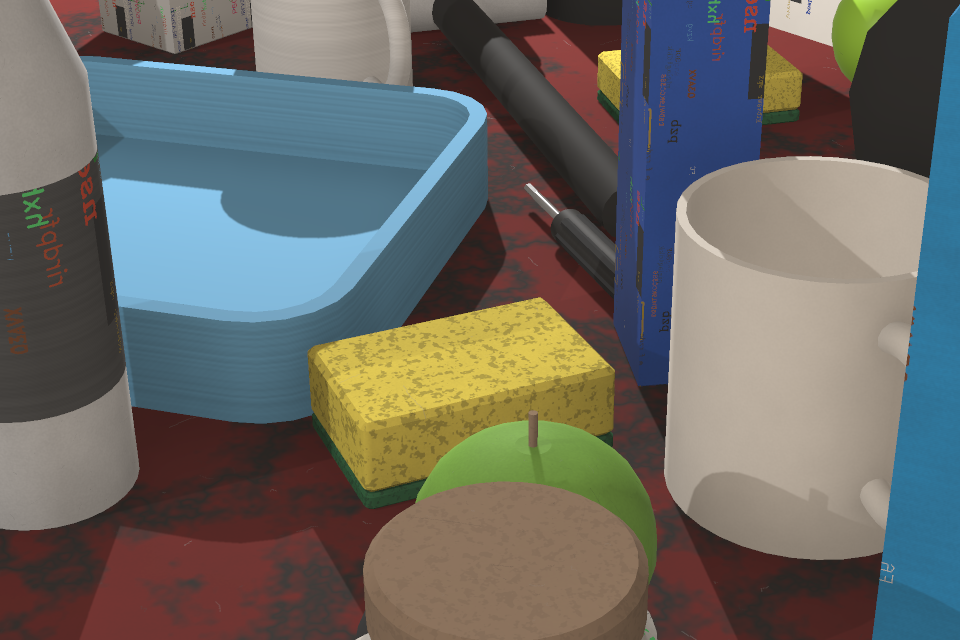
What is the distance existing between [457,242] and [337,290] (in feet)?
0.42

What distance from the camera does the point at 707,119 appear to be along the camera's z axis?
0.56 meters

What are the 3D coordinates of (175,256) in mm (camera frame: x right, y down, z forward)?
(-126, -26, 693)

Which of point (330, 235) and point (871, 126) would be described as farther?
point (330, 235)

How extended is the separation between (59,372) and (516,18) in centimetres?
50.7

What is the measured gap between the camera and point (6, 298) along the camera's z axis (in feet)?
1.61

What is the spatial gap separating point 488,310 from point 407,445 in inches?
2.98

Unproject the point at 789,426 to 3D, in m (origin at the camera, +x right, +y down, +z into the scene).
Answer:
(0.091, 0.031, 0.491)

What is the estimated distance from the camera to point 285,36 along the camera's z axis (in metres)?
0.80

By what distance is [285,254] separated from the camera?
69.4 centimetres

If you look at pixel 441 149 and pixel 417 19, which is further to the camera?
pixel 417 19

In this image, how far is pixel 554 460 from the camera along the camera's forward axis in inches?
17.60

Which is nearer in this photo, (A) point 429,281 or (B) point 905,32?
(B) point 905,32

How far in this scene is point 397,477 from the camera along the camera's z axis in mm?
534

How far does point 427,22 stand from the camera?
93.8cm

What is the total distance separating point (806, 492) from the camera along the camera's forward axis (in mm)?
500

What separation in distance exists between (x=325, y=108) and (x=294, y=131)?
2.1cm
